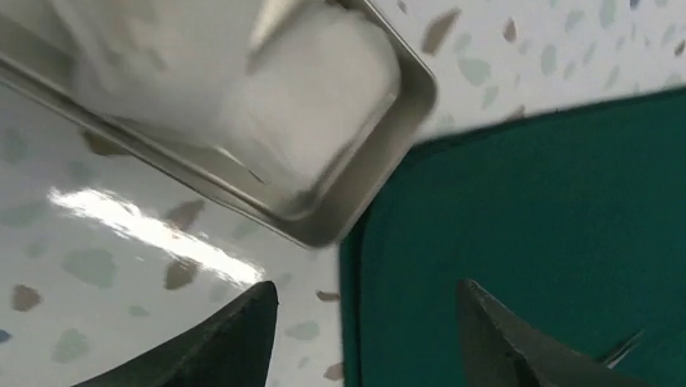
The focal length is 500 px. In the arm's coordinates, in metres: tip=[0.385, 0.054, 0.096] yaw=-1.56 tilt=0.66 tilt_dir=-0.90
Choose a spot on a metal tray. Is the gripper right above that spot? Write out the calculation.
Metal tray: pixel (13, 54)
Spot straight below the gripper: (273, 192)
Offset right in the image: about -0.074 m
Offset up in the image: about 0.062 m
Image right, in the arm's axes = (cos(yaw), sin(yaw)) = (cos(-1.56), sin(-1.56)) = (0.011, -1.000)
Image up, in the arm's axes = (-sin(yaw), cos(yaw)) = (1.000, 0.011)
Move = offset right * image right + offset up * image up = -0.074 * (0.011, -1.000) + 0.062 * (1.000, 0.011) = (0.061, 0.075) m
New position = tip + move = (0.385, 0.054) + (0.061, 0.075) = (0.446, 0.129) m
Distance to move = sqrt(0.061^2 + 0.075^2) = 0.097 m
Lined up (within 0.02 m)? 0.097 >= 0.02, so no
